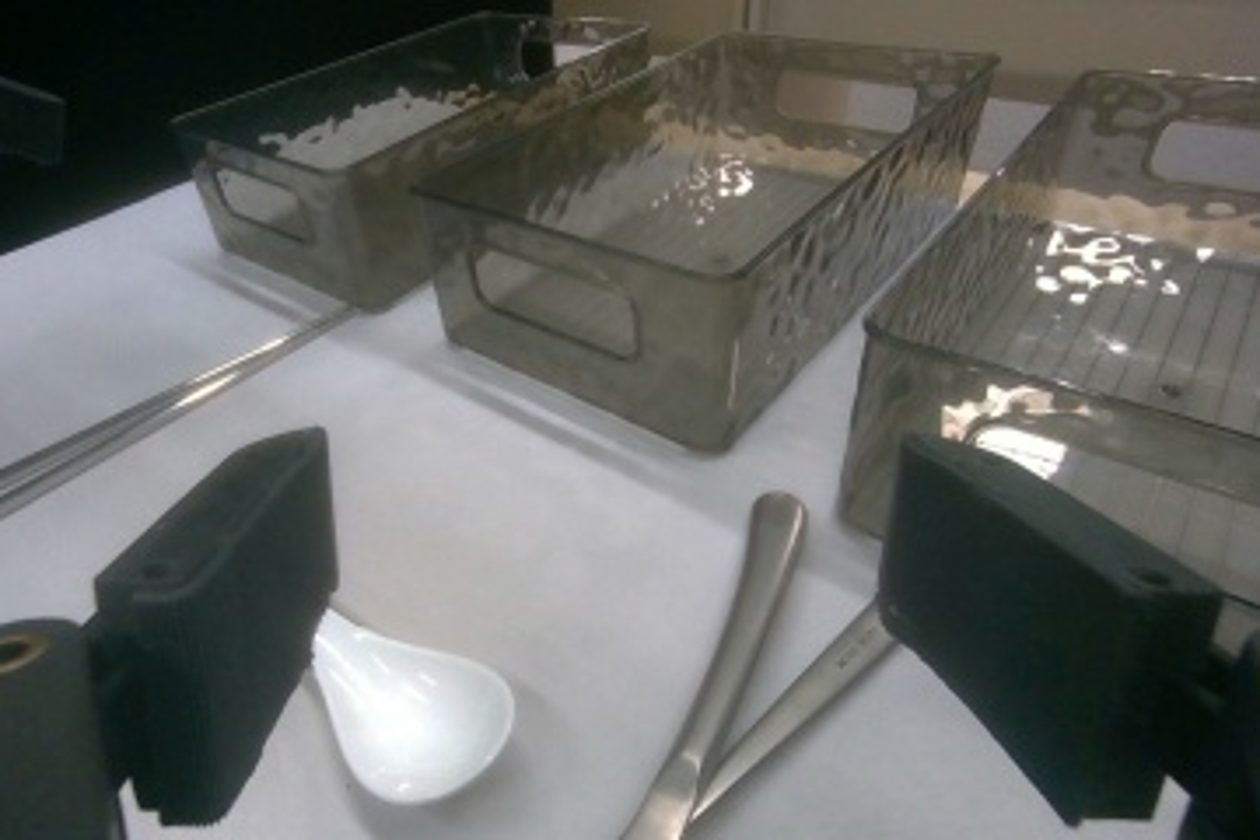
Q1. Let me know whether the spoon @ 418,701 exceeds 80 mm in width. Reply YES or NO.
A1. NO

